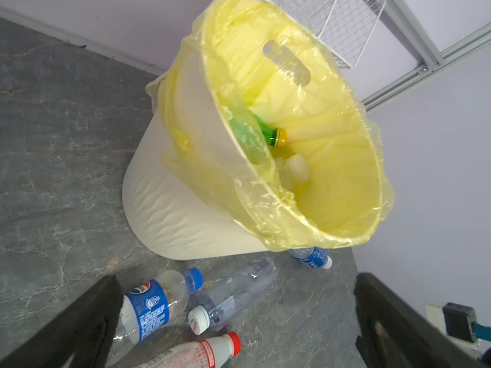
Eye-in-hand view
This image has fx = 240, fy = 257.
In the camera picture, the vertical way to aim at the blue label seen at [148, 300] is down.
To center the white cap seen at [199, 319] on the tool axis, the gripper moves 4.6 cm left and 26.6 cm down.
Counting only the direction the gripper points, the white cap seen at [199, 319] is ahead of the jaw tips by 14.7 cm.
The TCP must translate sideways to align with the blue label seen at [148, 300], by 10.6 cm left.
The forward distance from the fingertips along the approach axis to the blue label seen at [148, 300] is 13.2 cm.
